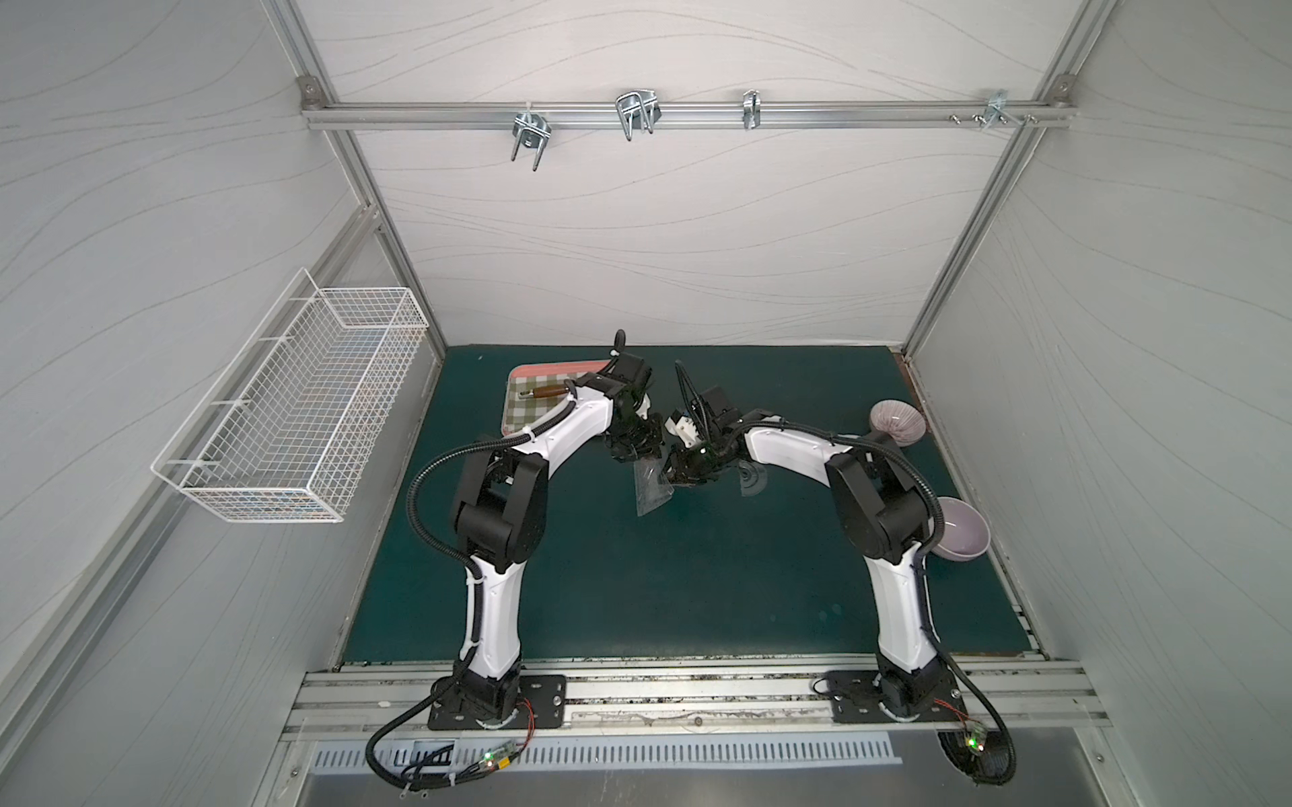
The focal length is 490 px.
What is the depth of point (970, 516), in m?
0.894
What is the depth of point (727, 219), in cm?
100.0
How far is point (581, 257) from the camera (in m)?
1.066
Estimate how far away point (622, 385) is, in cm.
73.0
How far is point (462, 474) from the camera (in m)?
0.552
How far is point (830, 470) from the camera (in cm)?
56.6
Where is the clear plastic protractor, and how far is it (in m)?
(753, 477), 1.012 m
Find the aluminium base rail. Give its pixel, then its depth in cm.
(360, 703), 75.9 cm
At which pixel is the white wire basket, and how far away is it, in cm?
(286, 428), 69.3 cm
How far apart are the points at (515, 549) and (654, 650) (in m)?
0.398
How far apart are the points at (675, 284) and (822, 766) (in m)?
0.925
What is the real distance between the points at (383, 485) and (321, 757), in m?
0.461
